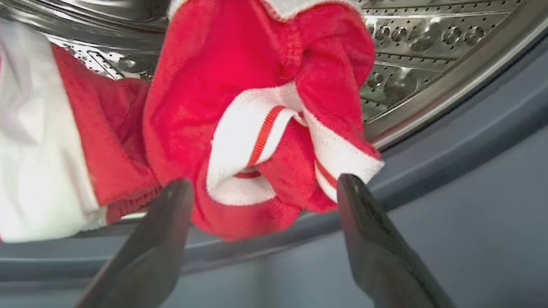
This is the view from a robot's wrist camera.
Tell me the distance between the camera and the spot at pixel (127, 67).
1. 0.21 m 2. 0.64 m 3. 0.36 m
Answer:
3. 0.36 m
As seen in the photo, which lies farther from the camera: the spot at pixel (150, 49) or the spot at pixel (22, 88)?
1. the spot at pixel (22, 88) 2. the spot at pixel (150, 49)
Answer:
2. the spot at pixel (150, 49)
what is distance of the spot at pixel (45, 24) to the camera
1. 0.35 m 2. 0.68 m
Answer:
1. 0.35 m
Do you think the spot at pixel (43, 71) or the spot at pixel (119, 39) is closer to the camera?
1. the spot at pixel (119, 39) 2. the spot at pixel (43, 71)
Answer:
2. the spot at pixel (43, 71)
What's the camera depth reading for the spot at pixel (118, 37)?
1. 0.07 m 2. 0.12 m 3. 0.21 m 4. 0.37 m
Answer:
4. 0.37 m
